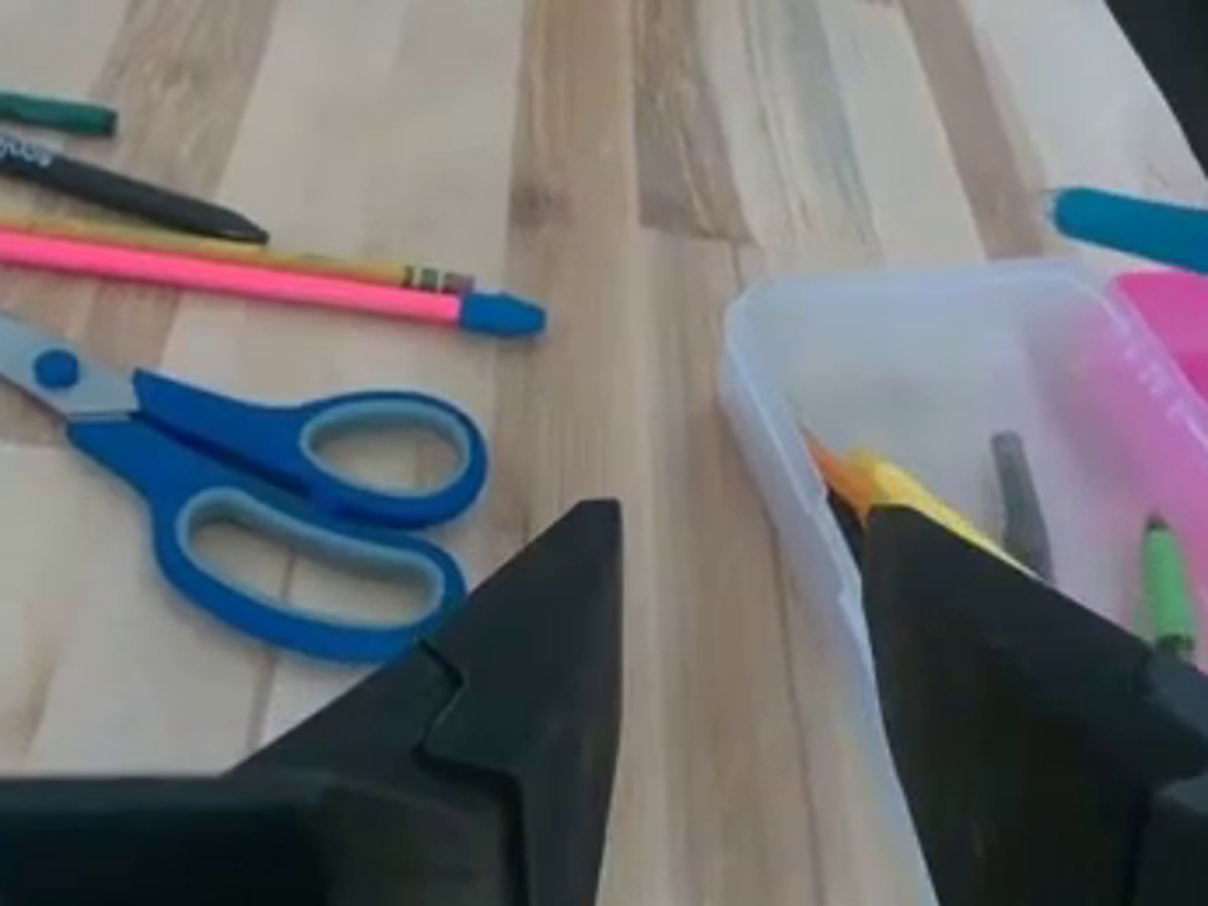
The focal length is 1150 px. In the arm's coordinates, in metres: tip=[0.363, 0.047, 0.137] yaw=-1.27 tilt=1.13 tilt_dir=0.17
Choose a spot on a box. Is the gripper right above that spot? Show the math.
Box: pixel (849, 463)
Going straight down, the gripper lands: below the picture
Offset right in the picture ~ 0.088 m
Offset up in the picture ~ 0.132 m
Picture right, in the arm's axes = (cos(yaw), sin(yaw)) = (cos(-1.27), sin(-1.27)) = (0.296, -0.955)
Picture up, in the arm's axes = (-sin(yaw), cos(yaw)) = (0.955, 0.296)
Move = offset right * picture right + offset up * picture up = 0.088 * (0.296, -0.955) + 0.132 * (0.955, 0.296) = (0.152, -0.045) m
New position = tip + move = (0.363, 0.047) + (0.152, -0.045) = (0.515, 0.002) m
Distance to move = sqrt(0.152**2 + (-0.045)**2) = 0.159 m
Lined up (within 0.02 m)? 0.159 >= 0.02, so no
